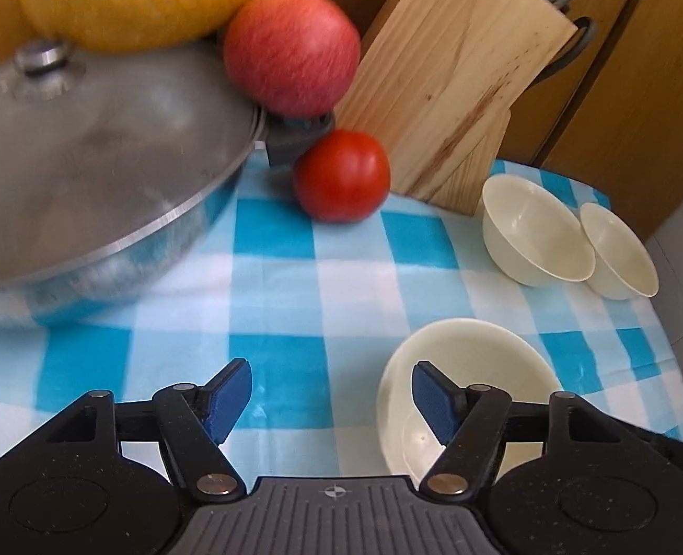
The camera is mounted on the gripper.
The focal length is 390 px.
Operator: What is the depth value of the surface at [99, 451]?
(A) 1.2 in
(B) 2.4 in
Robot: B
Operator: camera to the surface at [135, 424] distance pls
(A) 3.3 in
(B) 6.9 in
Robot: A
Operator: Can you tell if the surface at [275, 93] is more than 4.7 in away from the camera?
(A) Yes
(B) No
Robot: A
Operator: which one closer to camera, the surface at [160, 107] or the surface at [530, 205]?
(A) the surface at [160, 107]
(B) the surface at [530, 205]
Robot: A
